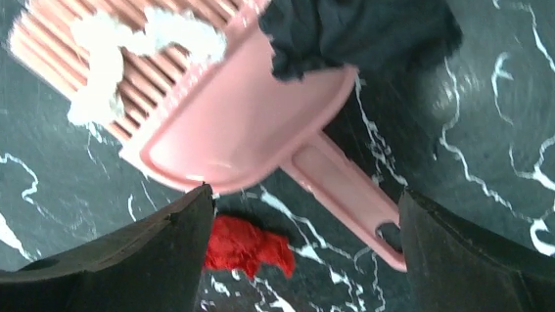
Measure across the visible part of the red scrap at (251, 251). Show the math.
Actual span ≈ 2.4 cm
Endpoints: (246, 276), (258, 225)
Span in the image = √((258 − 246)² + (276 − 225)²) = 52 px
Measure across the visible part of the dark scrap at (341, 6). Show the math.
Actual span ≈ 5.9 cm
Endpoints: (265, 10), (447, 2)
Span in the image = √((447 − 265)² + (10 − 2)²) = 182 px
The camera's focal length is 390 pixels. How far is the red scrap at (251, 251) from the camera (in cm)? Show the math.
Depth = focal length × actual span / span in the image = 390 × 2.4 / 52 = 18.0 cm
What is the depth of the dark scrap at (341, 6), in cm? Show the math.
Depth = focal length × actual span / span in the image = 390 × 5.9 / 182 = 12.6 cm
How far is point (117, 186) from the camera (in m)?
0.19
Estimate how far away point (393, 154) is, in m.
0.16
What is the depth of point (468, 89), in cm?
14.7
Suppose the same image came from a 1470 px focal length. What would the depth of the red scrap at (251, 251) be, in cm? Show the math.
Depth = focal length × actual span / span in the image = 1470 × 2.4 / 52 = 67.8 cm
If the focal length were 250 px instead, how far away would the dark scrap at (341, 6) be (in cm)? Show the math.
Depth = focal length × actual span / span in the image = 250 × 5.9 / 182 = 8.1 cm
